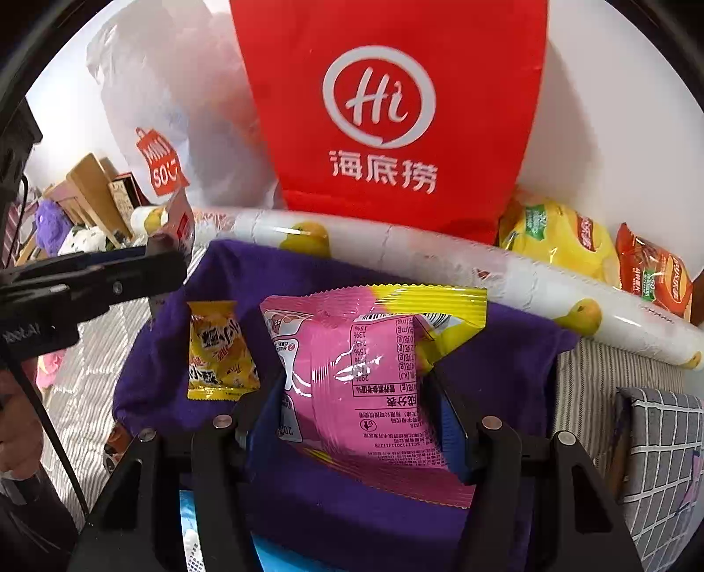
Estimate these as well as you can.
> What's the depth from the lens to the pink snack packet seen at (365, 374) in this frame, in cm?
~8.5 cm
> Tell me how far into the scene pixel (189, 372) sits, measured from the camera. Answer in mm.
~203 mm
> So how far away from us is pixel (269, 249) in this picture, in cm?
~23.7 cm
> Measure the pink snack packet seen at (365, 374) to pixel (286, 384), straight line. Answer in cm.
~3.2 cm
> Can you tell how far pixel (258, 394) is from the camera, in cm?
~8.6 cm
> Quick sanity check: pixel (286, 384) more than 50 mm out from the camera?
Yes
